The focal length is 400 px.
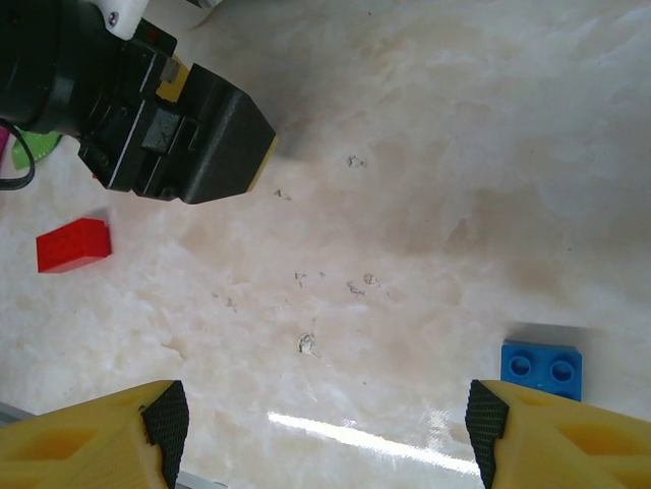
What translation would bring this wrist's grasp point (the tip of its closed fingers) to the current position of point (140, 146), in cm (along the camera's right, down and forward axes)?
(-7.8, -7.8, 7.2)

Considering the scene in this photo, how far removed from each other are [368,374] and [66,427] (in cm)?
17.8

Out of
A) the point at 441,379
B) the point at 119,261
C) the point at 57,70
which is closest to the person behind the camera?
the point at 57,70

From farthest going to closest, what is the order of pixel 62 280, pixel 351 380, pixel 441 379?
pixel 62 280
pixel 351 380
pixel 441 379

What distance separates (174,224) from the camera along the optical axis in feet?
0.988

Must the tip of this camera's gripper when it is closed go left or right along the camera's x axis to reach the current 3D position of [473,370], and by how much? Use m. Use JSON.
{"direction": "right", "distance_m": 0.075}

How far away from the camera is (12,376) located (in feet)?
1.244

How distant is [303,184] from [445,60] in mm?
108

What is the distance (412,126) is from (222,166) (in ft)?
0.356

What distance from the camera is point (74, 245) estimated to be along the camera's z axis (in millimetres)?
316

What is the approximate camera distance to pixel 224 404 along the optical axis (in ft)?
0.885

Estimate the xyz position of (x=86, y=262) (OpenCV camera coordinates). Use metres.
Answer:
(-0.199, 0.011, 0.330)

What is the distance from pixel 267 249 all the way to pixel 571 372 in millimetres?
179

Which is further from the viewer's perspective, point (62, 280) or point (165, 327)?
point (62, 280)

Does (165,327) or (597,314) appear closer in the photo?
(597,314)

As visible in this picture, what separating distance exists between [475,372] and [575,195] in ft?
0.326

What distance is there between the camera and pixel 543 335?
191 mm

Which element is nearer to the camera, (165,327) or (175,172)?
(175,172)

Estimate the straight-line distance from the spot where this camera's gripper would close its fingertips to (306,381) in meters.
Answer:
0.158

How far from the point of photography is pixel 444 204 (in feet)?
0.710

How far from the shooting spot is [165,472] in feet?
0.269

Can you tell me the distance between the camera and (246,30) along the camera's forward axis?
0.931 feet

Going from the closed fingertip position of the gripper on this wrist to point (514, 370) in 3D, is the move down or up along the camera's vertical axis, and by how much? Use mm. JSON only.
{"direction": "down", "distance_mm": 19}

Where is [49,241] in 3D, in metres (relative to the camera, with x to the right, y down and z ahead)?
(-0.230, -0.006, 0.330)

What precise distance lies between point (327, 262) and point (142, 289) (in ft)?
0.525

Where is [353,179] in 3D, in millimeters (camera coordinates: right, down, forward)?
(17, -41, 240)

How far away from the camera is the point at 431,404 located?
0.212m
